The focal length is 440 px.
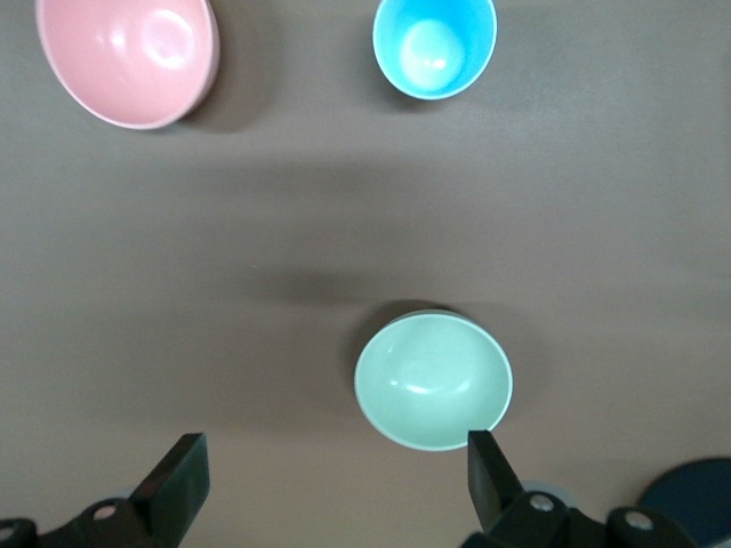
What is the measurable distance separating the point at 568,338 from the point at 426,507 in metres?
0.247

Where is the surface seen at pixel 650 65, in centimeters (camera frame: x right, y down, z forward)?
(21.4, -15.9, 33.2)

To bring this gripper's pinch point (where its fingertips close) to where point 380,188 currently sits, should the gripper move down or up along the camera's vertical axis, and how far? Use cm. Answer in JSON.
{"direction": "up", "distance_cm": 13.6}

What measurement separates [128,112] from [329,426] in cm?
35.3

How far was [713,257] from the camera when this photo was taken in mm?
368

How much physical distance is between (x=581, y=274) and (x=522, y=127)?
13.8 cm

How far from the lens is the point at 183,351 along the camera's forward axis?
465 mm

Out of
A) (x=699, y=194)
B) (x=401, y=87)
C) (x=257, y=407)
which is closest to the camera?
(x=401, y=87)

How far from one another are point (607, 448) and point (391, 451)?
0.713 feet

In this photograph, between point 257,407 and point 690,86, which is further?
point 257,407

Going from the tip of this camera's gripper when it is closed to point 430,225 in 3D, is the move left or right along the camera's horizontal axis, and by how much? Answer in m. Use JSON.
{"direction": "right", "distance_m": 0.065}

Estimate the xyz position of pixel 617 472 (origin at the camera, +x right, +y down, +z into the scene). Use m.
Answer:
(0.253, 0.199, 0.444)

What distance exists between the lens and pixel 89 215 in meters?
0.430

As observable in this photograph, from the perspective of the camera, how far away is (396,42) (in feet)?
1.118

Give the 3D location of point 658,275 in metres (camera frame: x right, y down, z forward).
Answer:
(0.251, 0.000, 0.379)

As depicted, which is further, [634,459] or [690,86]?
[634,459]

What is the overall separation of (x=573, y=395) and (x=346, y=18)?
393mm

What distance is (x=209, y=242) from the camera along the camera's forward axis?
0.423 meters

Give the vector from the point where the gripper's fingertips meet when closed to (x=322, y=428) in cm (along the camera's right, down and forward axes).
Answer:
(-3.8, 10.4, 31.0)

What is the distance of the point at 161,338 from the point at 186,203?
15.1 centimetres

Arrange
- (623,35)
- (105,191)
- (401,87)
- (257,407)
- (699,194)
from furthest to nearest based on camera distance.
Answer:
(257,407) → (105,191) → (699,194) → (623,35) → (401,87)

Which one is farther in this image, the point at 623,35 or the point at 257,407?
the point at 257,407

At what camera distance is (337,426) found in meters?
0.470

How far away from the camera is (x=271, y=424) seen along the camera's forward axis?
1.576ft

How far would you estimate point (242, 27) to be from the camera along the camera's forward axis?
0.360m

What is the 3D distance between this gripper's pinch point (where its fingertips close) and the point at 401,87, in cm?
24.0

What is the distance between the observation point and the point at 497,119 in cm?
35.7
